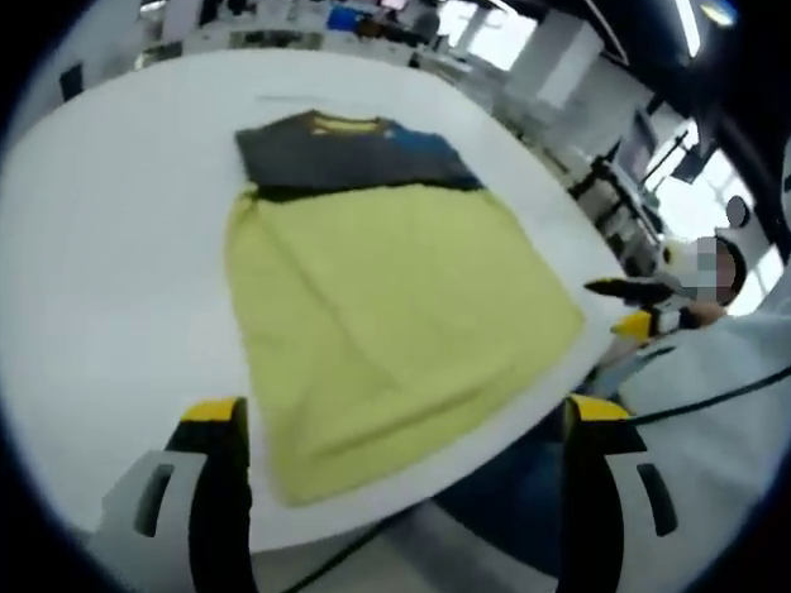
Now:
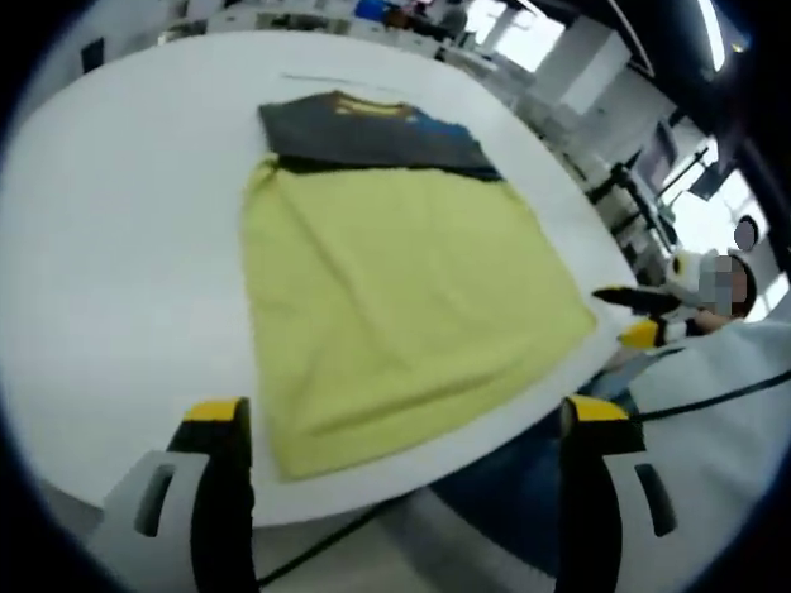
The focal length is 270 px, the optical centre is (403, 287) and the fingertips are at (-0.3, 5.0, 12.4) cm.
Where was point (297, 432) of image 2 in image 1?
[297, 459]
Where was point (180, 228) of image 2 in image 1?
[166, 265]
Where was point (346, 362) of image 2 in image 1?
[338, 388]
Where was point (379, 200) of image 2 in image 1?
[361, 222]
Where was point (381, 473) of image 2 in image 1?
[382, 492]
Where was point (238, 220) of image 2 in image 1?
[223, 253]
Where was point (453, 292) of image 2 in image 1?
[439, 308]
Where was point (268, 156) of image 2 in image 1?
[248, 187]
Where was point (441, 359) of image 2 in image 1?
[432, 376]
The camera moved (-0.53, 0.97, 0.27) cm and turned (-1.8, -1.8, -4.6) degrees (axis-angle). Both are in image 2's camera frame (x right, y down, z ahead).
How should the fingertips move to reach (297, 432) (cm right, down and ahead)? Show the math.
Same point in image 1: (297, 459)
Lens distortion: too large to triangulate
Depth ≈ 13.0 cm
Right of the camera ≈ -6.1 cm
Down from the camera ≈ 8.4 cm
From the fingertips = (right, down, depth) - fingertips = (-6.1, 8.4, 13.0) - (-0.3, 5.0, 12.4) = (-5.8, 3.4, 0.6) cm
If I closed now, would that point be between the fingertips? no
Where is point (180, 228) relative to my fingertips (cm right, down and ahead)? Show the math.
Same point in image 1: (166, 265)
Lens distortion: too large to triangulate
Depth ≈ 15.4 cm
Right of the camera ≈ -17.6 cm
Down from the camera ≈ -4.7 cm
From the fingertips = (right, down, depth) - fingertips = (-17.6, -4.7, 15.4) - (-0.3, 5.0, 12.4) = (-17.3, -9.7, 3.0) cm
If I closed now, would that point be between the fingertips? no
